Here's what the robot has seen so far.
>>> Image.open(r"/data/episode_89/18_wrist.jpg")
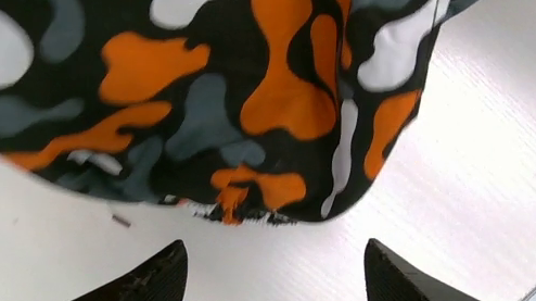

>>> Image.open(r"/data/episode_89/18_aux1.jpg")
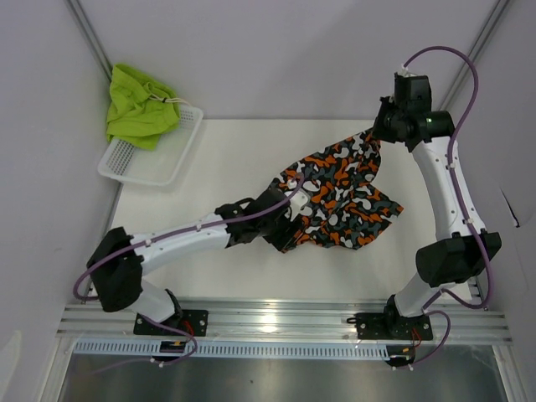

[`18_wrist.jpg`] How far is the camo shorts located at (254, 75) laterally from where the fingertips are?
Left 0.010 meters.
